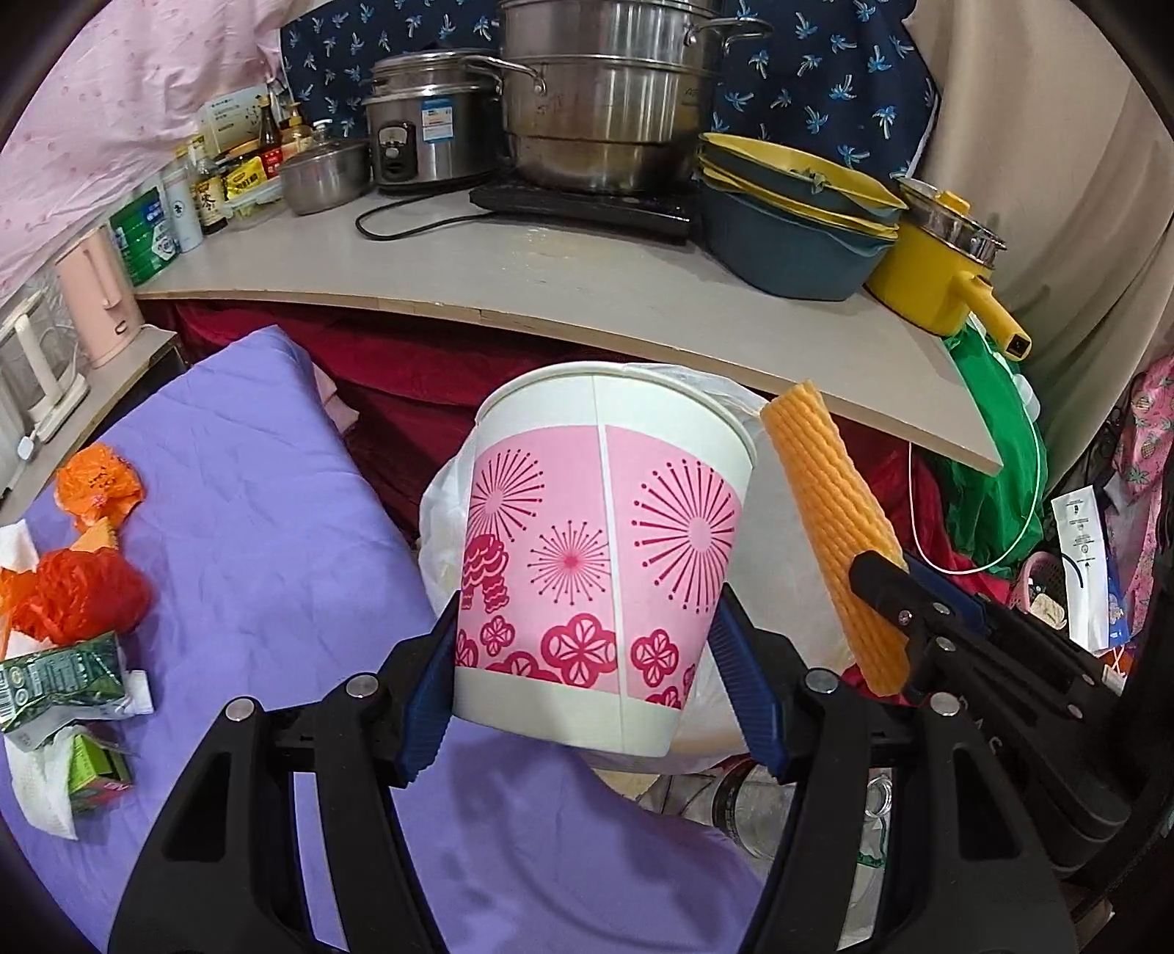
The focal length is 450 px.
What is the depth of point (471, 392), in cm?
47.8
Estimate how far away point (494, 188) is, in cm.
48.0
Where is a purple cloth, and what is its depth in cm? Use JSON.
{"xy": [287, 584], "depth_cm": 22.6}
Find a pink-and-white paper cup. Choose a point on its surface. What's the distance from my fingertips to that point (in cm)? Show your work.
Where the fingertips would meet: at (588, 594), depth ~ 13.1 cm
Pink-and-white paper cup: at (609, 475), depth ~ 9.4 cm
Forward = object depth - fingertip depth = 9.4 - 13.1 = -3.7 cm
Right of the fingertips ~ 0.4 cm
Down from the fingertips ~ -3.5 cm
Straight-line distance = sqrt(forward**2 + right**2 + down**2) = sqrt((-3.7)**2 + 0.4**2 + (-3.5)**2) = 5.1 cm
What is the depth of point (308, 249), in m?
0.473
